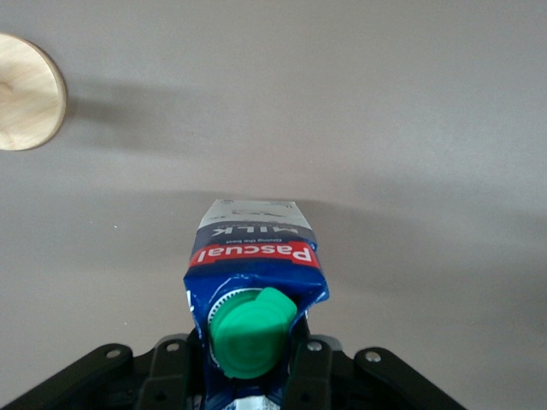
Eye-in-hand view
Prompt: dist the surface at x=31, y=295 to the surface at x=355, y=300?
Response: 41.6 cm.

Prompt: I'd like the distance from the camera to the disc at pixel x=26, y=102.
Response: 36.7 cm.

